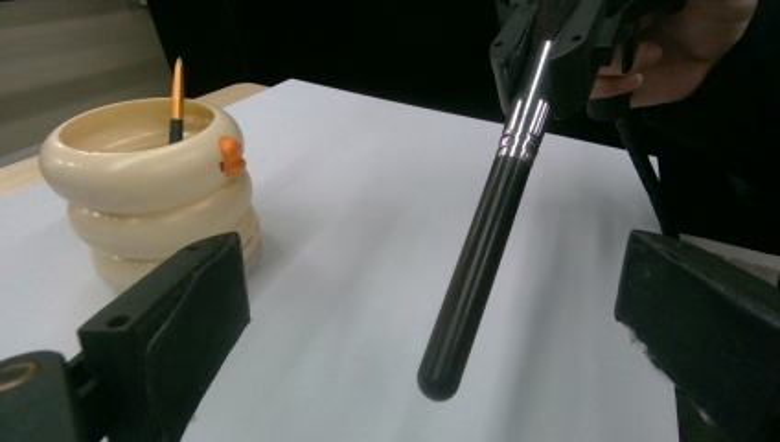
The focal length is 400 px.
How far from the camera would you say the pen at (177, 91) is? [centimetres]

Roughly 25.1 centimetres.

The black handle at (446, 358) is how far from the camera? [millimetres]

Roughly 107 millimetres.

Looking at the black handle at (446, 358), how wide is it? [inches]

Roughly 0.4 inches.

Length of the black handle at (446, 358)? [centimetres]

Roughly 7.4 centimetres.

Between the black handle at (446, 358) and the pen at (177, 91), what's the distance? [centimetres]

Roughly 23.9 centimetres.

